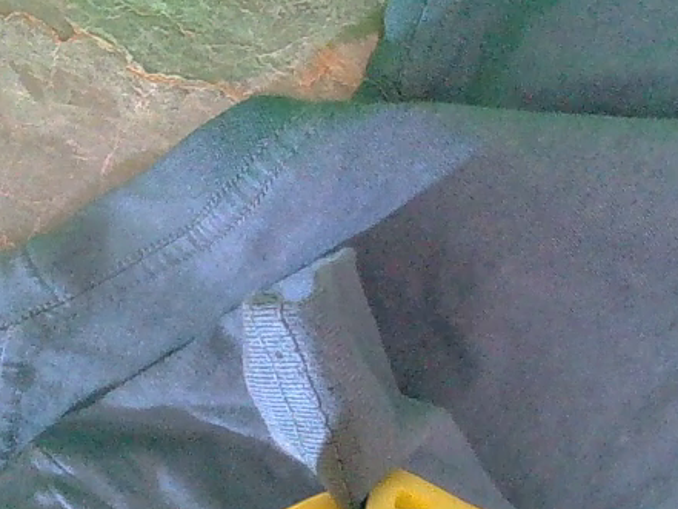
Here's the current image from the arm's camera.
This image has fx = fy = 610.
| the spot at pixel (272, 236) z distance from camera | 15.0 cm |
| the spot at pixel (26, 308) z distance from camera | 16.0 cm |
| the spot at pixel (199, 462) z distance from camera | 16.6 cm |
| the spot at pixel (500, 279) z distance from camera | 15.5 cm |
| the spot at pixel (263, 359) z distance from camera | 9.3 cm |
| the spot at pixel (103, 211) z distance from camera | 15.9 cm |
